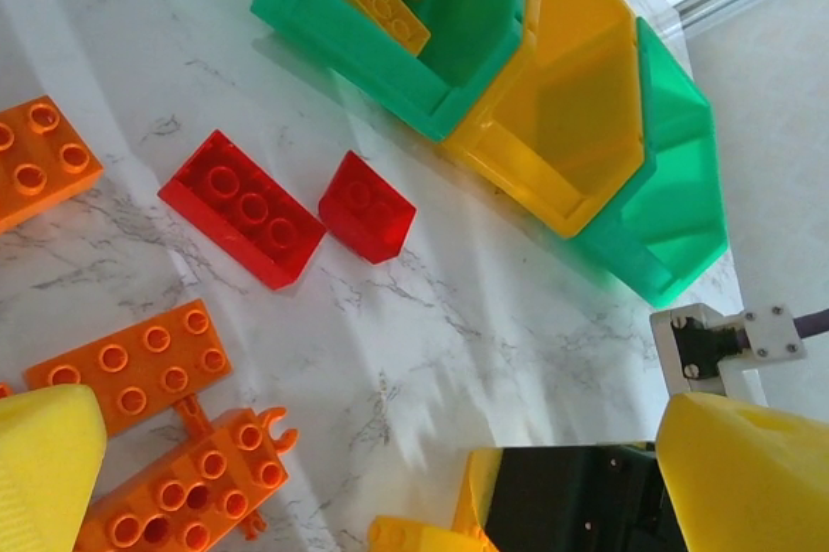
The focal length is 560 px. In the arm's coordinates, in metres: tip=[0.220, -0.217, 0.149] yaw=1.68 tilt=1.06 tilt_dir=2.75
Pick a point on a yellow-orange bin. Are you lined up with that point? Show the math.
Yellow-orange bin: pixel (561, 133)
Where the gripper would land, going straight down: (135, 429)
Gap right in the picture ≈ 0.263 m
Gap up in the picture ≈ 0.212 m
Picture right, in the arm's axes = (cos(yaw), sin(yaw)) = (cos(1.68), sin(1.68)) = (-0.109, 0.994)
Picture up, in the arm's axes = (-sin(yaw), cos(yaw)) = (-0.994, -0.109)
Move = gap right · picture right + gap up · picture up = 0.263 · (-0.109, 0.994) + 0.212 · (-0.994, -0.109) = (-0.239, 0.238) m
Target = tip + move = (0.220, -0.217) + (-0.239, 0.238) = (-0.019, 0.021) m
Distance to move = √((-0.239)² + 0.238²) = 0.337 m
Lined up (within 0.02 m)? 0.337 ≥ 0.02, so no
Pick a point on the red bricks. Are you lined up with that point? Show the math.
Red bricks: pixel (241, 208)
Where the gripper would land, going straight down: (135, 429)
Gap right in the picture ≈ 0.025 m
Gap up in the picture ≈ 0.085 m
Picture right, in the arm's axes = (cos(yaw), sin(yaw)) = (cos(1.68), sin(1.68)) = (-0.109, 0.994)
Picture up, in the arm's axes = (-sin(yaw), cos(yaw)) = (-0.994, -0.109)
Move = gap right · picture right + gap up · picture up = 0.025 · (-0.109, 0.994) + 0.085 · (-0.994, -0.109) = (-0.087, 0.016) m
Target = tip + move = (0.220, -0.217) + (-0.087, 0.016) = (0.133, -0.201) m
Distance to move = √((-0.087)² + 0.016²) = 0.088 m
Lined up (within 0.02 m)? 0.088 ≥ 0.02, so no
